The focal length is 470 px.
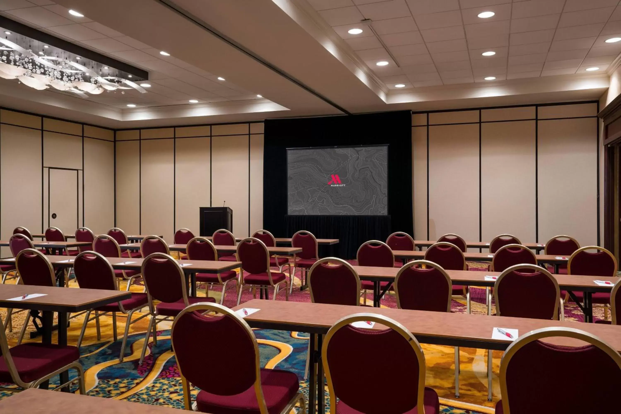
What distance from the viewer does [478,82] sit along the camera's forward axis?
951cm

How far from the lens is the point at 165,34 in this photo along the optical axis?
602 centimetres

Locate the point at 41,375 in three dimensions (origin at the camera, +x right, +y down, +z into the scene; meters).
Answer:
(-1.47, 0.92, 2.60)

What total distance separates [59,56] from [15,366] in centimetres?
672

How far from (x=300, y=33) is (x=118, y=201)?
971cm

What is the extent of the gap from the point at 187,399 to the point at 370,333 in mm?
960

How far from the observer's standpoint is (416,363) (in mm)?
1802

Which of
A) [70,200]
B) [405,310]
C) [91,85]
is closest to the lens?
[405,310]

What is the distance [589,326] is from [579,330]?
1005 millimetres

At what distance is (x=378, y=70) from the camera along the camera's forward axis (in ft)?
28.4

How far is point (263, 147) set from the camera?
1202 cm

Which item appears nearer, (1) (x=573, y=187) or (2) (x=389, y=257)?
(2) (x=389, y=257)

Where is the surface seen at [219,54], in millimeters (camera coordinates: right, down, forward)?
(-1319, -2206, 6844)

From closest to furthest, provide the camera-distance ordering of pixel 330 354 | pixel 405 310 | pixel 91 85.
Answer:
pixel 330 354
pixel 405 310
pixel 91 85

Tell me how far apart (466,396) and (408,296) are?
2.50 ft

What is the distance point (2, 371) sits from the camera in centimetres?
248

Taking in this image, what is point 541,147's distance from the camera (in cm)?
1002

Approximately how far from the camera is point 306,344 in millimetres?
4332

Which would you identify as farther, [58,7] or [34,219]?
[34,219]

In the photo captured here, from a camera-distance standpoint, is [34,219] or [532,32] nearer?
[532,32]

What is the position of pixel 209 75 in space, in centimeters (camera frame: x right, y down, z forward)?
(-190, -247, 893)

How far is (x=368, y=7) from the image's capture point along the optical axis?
583 cm

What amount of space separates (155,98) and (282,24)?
6.09 meters
